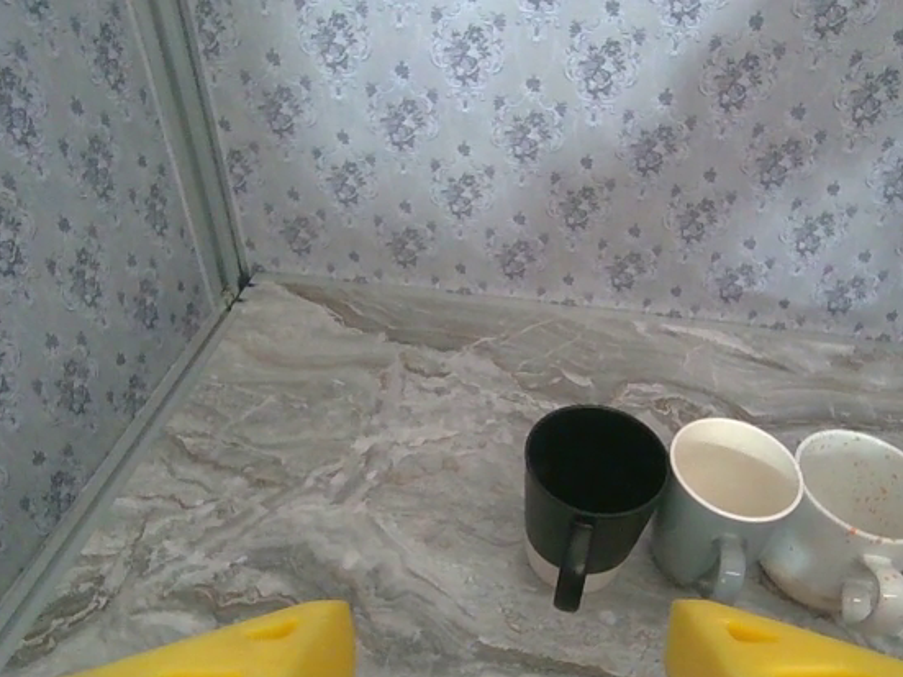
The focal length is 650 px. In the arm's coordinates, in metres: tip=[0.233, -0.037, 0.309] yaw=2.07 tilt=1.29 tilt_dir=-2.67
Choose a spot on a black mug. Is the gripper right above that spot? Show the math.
Black mug: pixel (592, 484)
Where the gripper would land: below the image
Error right in the image ≈ 0.076 m
Error up in the image ≈ 0.239 m
Image right, in the arm's axes = (cos(yaw), sin(yaw)) = (cos(2.07), sin(2.07)) = (-0.479, 0.878)
Image up, in the arm's axes = (-sin(yaw), cos(yaw)) = (-0.878, -0.479)
Move = error right × image right + error up × image up = 0.076 × (-0.479, 0.878) + 0.239 × (-0.878, -0.479) = (-0.246, -0.048) m
New position = tip + move = (0.233, -0.037) + (-0.246, -0.048) = (-0.013, -0.085) m
Length of the move = √((-0.246)² + (-0.048)²) = 0.251 m
Lined up (within 0.02 m)? 0.251 ≥ 0.02, so no
